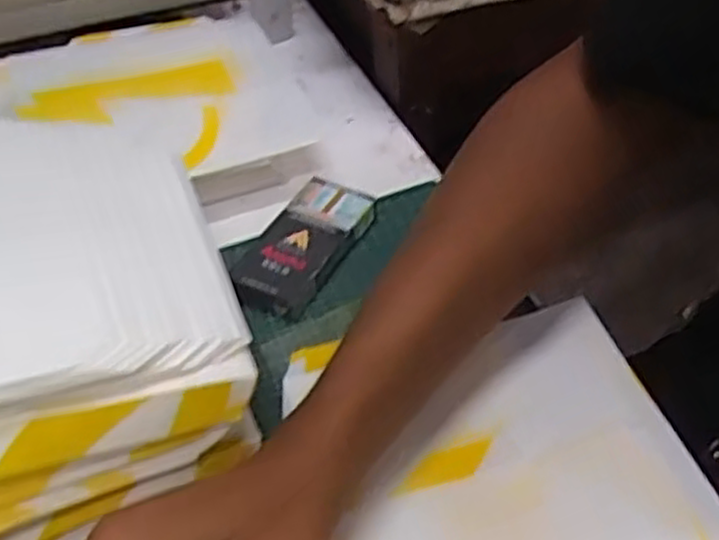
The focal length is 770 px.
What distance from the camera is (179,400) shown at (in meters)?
0.317

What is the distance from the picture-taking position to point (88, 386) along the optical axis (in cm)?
30.3

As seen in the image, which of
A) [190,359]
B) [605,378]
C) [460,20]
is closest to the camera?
[190,359]

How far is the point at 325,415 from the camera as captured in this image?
1.078 ft

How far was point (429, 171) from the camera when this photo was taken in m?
0.525

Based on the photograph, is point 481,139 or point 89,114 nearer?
point 481,139

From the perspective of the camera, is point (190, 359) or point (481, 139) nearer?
point (190, 359)

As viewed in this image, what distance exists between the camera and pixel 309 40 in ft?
2.168

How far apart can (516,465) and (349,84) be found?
0.348 m

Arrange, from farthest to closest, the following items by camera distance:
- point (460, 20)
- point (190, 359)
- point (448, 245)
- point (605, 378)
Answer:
point (460, 20), point (605, 378), point (448, 245), point (190, 359)

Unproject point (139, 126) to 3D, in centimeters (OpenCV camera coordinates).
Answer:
(-14.6, -9.6, 52.3)

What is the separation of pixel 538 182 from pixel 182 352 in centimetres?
18.5

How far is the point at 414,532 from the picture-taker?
0.344 m

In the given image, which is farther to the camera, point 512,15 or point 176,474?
point 512,15

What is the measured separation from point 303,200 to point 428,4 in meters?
0.157

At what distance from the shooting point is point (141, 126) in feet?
1.717

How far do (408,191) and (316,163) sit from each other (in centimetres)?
6.9

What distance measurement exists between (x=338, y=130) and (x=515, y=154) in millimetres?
219

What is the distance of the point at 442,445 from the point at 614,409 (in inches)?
3.54

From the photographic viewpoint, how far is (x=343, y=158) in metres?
0.539

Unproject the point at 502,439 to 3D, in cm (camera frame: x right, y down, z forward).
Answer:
(7.0, 8.3, 37.7)

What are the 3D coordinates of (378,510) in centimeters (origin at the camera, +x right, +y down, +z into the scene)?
(0.9, 10.7, 35.0)

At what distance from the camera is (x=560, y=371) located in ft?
1.318
